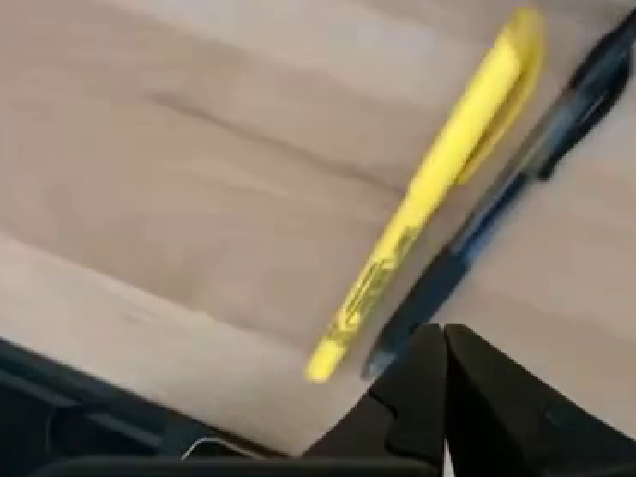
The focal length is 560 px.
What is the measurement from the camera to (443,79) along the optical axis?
167 millimetres

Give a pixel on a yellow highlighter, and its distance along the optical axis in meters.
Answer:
[426,196], 0.170 meters

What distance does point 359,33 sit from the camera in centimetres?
17.1

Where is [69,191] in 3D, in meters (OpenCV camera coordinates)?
(-0.088, -0.017, 0.212)

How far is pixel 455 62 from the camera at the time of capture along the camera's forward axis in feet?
0.54

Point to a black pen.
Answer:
(523, 179)

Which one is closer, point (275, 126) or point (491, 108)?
point (491, 108)

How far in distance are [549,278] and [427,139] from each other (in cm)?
5.9

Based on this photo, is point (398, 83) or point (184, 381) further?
point (184, 381)

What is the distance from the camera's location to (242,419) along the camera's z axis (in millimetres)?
214

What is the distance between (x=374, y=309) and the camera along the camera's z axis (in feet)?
0.62

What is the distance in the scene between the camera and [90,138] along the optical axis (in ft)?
0.67

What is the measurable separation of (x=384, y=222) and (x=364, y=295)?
25 millimetres

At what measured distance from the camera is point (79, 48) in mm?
199

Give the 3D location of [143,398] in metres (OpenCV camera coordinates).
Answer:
(-0.067, 0.062, 0.225)

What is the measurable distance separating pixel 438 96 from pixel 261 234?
7.5 cm

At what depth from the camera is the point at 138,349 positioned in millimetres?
220

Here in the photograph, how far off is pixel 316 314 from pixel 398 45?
9.3 centimetres

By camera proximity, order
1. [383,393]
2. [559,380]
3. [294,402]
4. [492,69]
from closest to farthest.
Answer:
[383,393] < [492,69] < [559,380] < [294,402]
